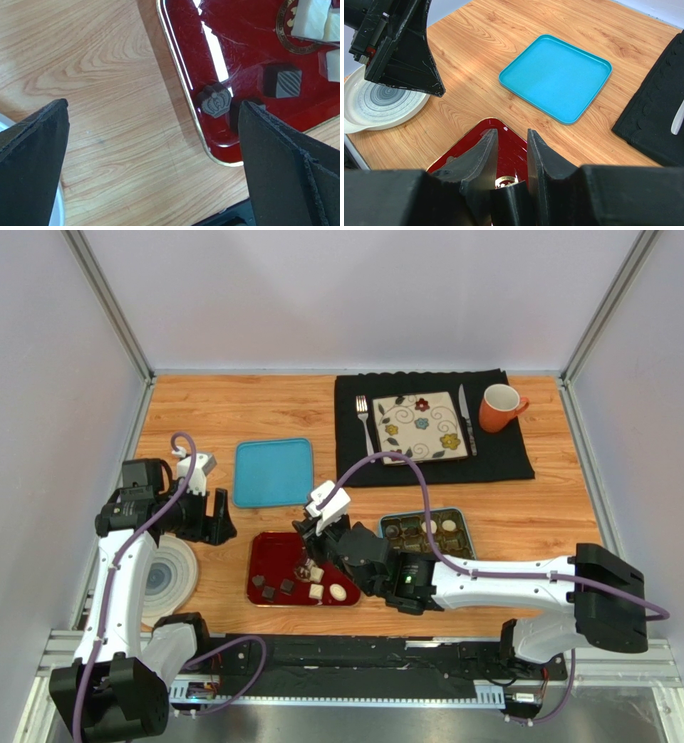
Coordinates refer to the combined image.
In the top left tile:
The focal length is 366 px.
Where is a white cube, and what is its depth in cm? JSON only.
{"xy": [311, 16], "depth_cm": 28.5}
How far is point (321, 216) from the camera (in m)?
0.074
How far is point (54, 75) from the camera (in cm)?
26.1
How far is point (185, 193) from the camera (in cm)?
30.9
